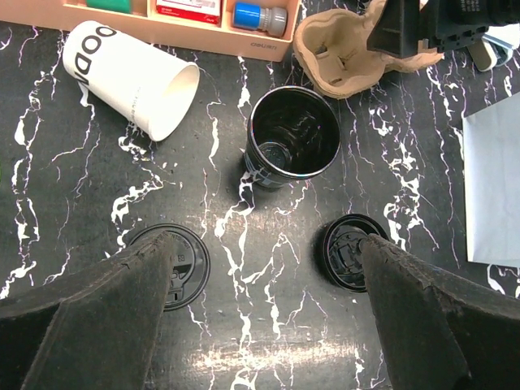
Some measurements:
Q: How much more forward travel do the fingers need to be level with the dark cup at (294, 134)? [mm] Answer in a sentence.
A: It's 220 mm.
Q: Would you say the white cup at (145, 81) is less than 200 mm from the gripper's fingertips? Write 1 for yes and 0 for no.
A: 0
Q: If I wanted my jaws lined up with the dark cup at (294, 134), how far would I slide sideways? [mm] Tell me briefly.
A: About 27 mm right.
